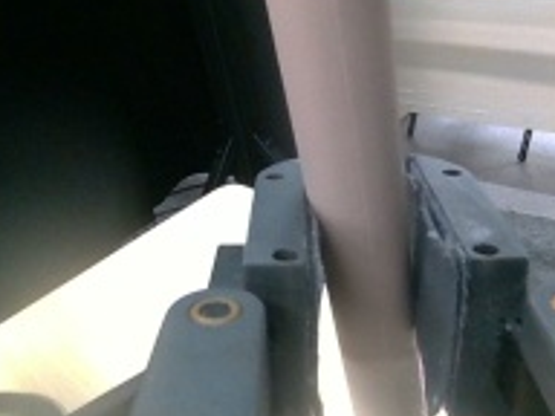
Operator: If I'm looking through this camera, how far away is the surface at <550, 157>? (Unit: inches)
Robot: 72.2
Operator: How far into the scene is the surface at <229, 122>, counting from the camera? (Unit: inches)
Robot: 69.4
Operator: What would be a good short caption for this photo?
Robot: Robot gripper around a pinkish rod
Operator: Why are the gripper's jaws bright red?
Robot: The gripper's jaws aren't bright red; they are a dark bluish grey.
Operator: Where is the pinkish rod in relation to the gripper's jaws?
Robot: The pinkish rod is between the two gripper jaws.
